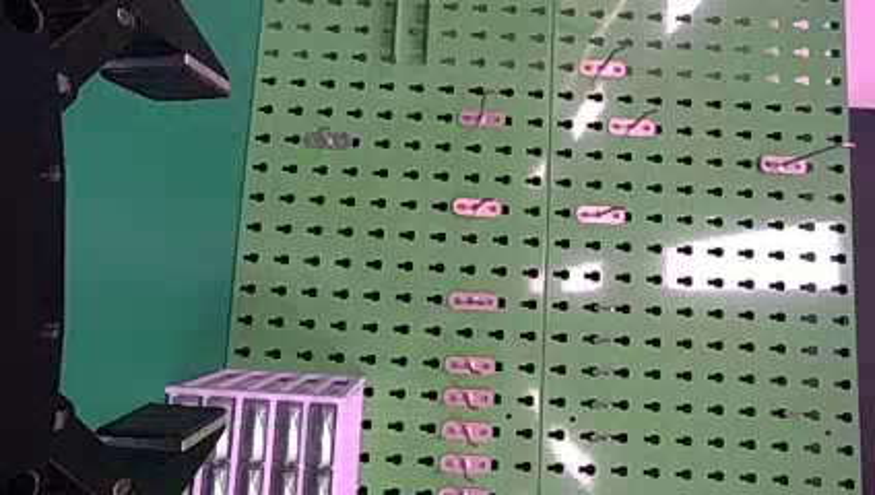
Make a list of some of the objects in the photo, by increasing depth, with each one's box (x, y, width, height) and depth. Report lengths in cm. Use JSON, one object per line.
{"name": "pink pegboard hook", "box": [440, 454, 53, 27], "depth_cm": 67.6}
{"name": "pink pegboard hook", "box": [442, 421, 51, 25], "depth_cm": 68.2}
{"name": "pink pegboard hook", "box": [444, 388, 51, 22], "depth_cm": 68.7}
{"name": "pink pegboard hook", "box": [446, 357, 51, 18], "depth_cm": 69.2}
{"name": "pink pegboard hook", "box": [448, 291, 53, 20], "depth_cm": 70.5}
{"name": "green pegboard", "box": [229, 0, 632, 495], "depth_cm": 70.9}
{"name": "pink pegboard hook", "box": [578, 204, 51, 21], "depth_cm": 71.4}
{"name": "pink pegboard hook", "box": [452, 198, 52, 21], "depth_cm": 71.6}
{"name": "pink pegboard hook", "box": [759, 155, 52, 20], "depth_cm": 71.9}
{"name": "pink pegboard hook", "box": [609, 109, 51, 29], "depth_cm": 72.6}
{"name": "pink pegboard hook", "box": [460, 109, 48, 19], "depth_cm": 73.1}
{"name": "pink pegboard hook", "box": [580, 60, 47, 18], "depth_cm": 73.8}

